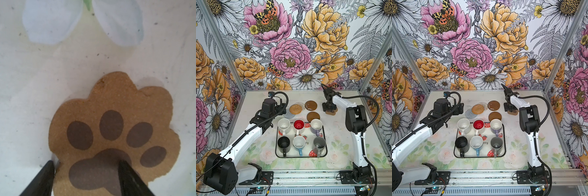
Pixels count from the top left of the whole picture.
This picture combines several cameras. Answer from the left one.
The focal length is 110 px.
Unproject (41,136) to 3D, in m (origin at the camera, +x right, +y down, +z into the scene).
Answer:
(-0.047, 0.030, 0.085)

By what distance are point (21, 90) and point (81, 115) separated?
0.160 feet

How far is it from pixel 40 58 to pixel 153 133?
0.111 metres

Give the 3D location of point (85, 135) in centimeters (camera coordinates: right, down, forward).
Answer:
(-1.1, 2.9, 9.0)

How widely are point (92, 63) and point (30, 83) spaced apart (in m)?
0.050

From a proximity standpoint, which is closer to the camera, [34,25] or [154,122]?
[34,25]

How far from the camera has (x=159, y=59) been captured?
3.86 inches

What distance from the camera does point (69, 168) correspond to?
0.299ft

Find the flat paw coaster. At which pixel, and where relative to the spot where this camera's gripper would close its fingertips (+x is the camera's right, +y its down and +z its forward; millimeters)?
[112,101], offset (23, -52, -1)

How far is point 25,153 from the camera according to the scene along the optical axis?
84mm

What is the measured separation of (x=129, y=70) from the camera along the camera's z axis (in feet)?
0.308

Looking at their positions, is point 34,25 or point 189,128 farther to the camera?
point 189,128

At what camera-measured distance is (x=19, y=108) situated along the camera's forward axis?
79 mm

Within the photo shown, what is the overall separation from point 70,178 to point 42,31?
0.113m

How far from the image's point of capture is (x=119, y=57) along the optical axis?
0.297ft

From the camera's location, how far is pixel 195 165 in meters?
0.124

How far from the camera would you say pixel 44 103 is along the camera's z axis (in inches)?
3.25
